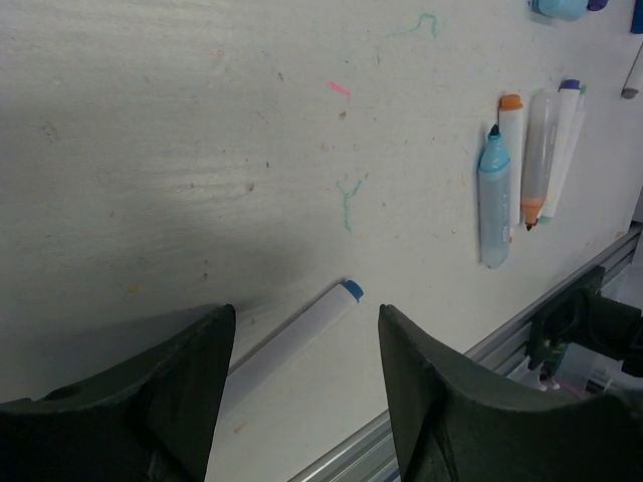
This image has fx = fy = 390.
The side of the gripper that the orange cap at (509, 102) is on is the right.
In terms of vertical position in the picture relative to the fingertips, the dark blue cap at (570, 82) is further up.
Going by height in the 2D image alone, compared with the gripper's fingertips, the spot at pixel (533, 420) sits lower.
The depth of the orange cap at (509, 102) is 23.4 centimeters.
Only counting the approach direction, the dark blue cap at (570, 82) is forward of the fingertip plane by 19.7 centimeters.
